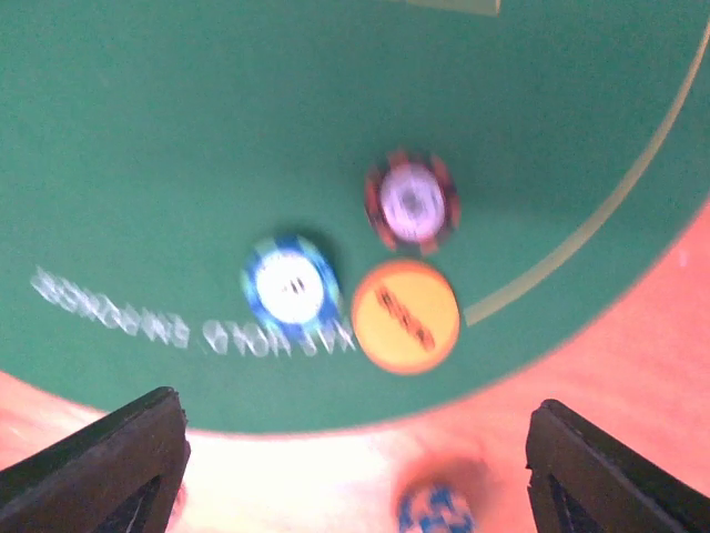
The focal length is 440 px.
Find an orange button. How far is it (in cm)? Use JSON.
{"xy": [405, 310], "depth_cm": 20.0}
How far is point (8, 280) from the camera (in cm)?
19.7
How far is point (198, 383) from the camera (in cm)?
20.5
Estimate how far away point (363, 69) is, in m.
0.192
